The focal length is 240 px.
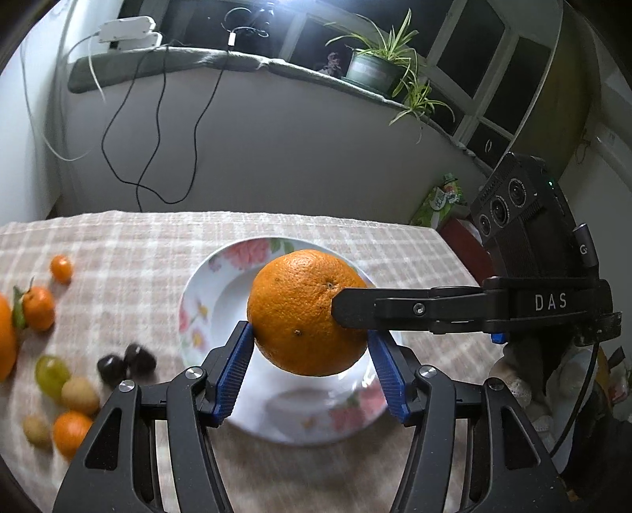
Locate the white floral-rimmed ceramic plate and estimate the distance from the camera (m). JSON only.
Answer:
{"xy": [205, 292], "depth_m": 0.171}

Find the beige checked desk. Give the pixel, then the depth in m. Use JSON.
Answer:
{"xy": [119, 245], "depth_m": 0.192}

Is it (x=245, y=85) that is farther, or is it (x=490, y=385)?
(x=245, y=85)

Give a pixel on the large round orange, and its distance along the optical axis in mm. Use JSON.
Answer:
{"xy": [306, 312], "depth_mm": 113}

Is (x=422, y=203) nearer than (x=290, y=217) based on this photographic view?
No

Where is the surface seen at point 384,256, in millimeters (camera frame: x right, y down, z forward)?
(102, -8, 333)

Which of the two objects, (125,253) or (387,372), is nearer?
(387,372)

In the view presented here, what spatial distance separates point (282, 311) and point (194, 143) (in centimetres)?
47.9

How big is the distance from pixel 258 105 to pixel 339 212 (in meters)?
0.428

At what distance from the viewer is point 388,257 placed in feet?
1.111

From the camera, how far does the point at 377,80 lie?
1.624ft

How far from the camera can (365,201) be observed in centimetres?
76.7

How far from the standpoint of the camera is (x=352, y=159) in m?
0.621

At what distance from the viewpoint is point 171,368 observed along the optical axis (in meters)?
0.144

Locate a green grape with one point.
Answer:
[51, 375]

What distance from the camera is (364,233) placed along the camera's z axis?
0.359 m

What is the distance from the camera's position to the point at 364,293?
0.351 feet

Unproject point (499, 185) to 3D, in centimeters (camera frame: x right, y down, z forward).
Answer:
(12.4, -5.1, 11.9)

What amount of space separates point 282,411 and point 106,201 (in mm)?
584

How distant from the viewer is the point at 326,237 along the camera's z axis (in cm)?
31.8

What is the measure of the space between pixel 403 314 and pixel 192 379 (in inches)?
3.35
